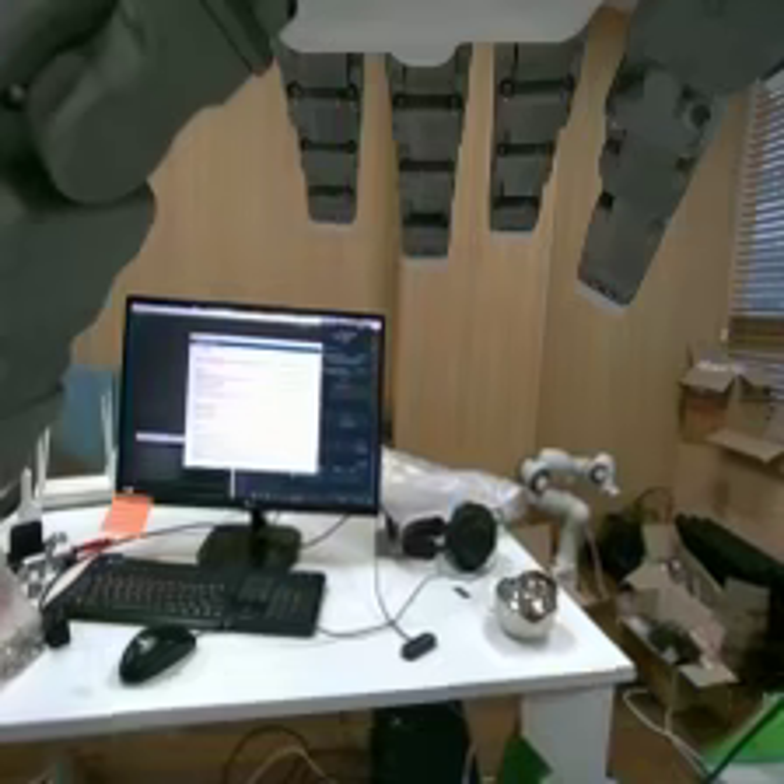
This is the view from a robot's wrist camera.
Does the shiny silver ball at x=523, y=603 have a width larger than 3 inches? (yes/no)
Yes.

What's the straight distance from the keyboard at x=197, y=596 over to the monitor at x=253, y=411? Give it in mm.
298 millimetres.

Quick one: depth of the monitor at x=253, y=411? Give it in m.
1.008 metres.

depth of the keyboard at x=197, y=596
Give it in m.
0.842 metres.

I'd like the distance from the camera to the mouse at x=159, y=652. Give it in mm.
690 millimetres.

